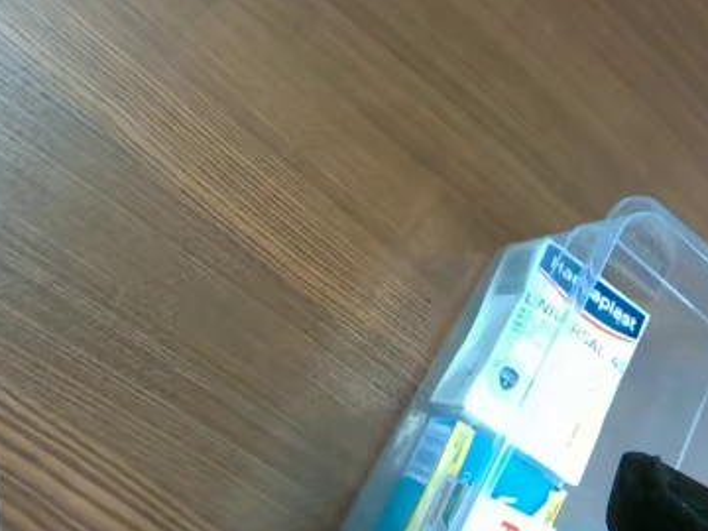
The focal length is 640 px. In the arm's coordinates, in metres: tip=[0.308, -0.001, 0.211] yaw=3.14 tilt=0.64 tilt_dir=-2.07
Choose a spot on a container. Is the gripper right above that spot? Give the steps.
Container: at (695, 392)
Spot straight below the gripper: (146, 372)
Gap right in the image ≈ 0.303 m
Gap up in the image ≈ -0.014 m
Image right, in the arm's axes = (cos(yaw), sin(yaw)) = (cos(3.14), sin(3.14)) = (-1.000, 0.002)
Image up, in the arm's axes = (-sin(yaw), cos(yaw)) = (-0.002, -1.000)
Move = gap right × image right + gap up × image up = 0.303 × (-1.000, 0.002) + (-0.014) × (-0.002, -1.000) = (-0.303, 0.015) m
Goal = tip + move = (0.308, -0.001) + (-0.303, 0.015) = (0.005, 0.014) m
Length of the move = √((-0.303)² + 0.015²) = 0.303 m
Lined up (within 0.02 m)? 0.303 ≥ 0.02, so no
